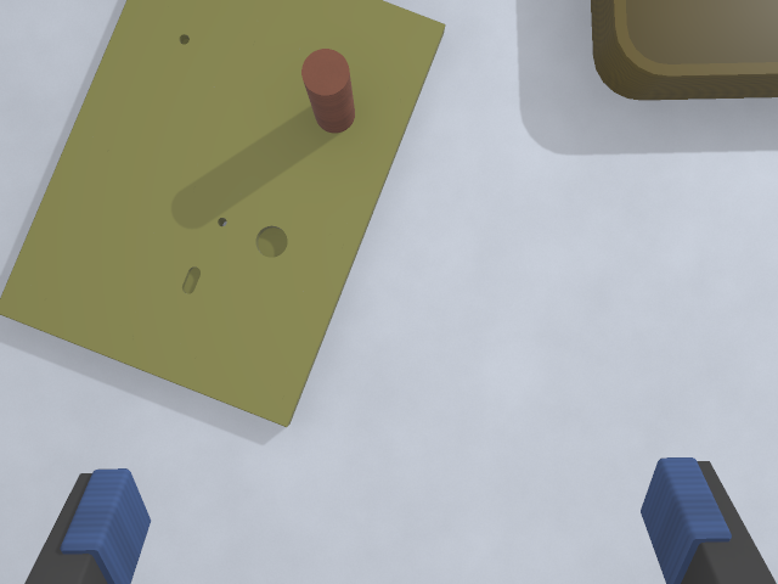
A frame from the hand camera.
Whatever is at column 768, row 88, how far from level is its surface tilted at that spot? 90 degrees
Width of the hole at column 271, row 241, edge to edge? 1.6 cm
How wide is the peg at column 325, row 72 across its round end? 2.0 cm
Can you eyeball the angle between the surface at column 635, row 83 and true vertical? 0 degrees
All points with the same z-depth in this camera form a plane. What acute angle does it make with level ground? 3 degrees
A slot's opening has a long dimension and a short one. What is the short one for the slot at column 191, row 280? 0.6 cm
